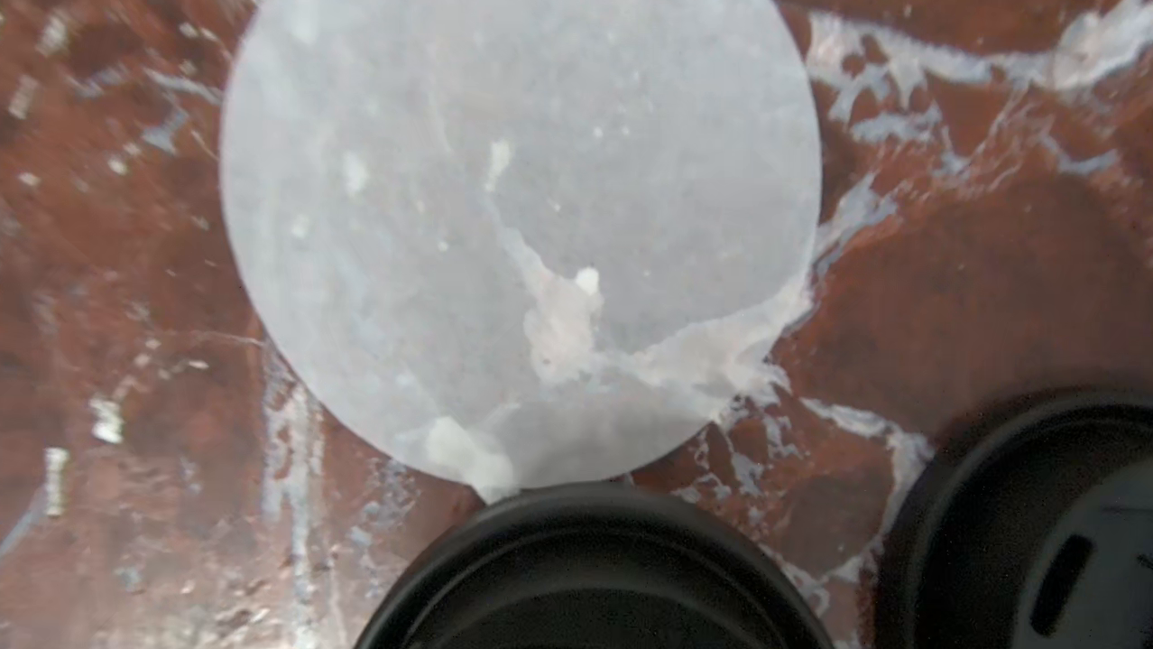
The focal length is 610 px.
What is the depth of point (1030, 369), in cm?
12.8
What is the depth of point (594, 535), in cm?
9.9
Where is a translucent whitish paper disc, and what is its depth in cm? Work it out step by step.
Location: (521, 134)
Endpoints: (272, 337), (772, 3)
Apparent size = √((772 - 272)² + (337 - 3)²) = 601 px
Actual size ≈ 12.2 cm
Depth = focal length × actual size / apparent size = 610 × 12.2 / 601 = 12.4 cm
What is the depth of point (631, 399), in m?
0.125
